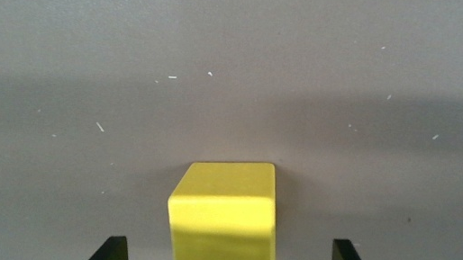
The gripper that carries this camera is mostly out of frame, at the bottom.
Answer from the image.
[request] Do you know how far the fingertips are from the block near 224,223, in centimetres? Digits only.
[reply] 1.2
